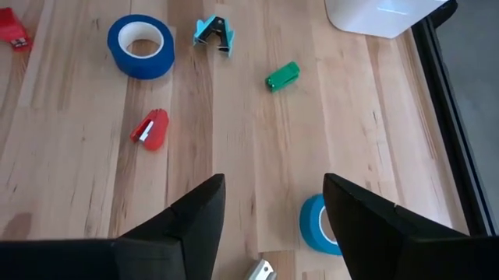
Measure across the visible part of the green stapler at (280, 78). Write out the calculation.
Physical size ~ 4.2 cm
Opposite edges: (268, 86), (299, 67)
Apparent size = sqrt((299 - 268)**2 + (86 - 67)**2) = 36 px
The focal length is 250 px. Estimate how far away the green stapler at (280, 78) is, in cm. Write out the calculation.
Depth = focal length * physical size / apparent size = 250 * 4.2 / 36 = 29.2 cm
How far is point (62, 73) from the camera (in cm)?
24.4
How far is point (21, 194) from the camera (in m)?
0.21
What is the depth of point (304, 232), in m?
0.25
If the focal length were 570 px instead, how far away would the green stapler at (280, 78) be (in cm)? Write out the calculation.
Depth = focal length * physical size / apparent size = 570 * 4.2 / 36 = 66.5 cm
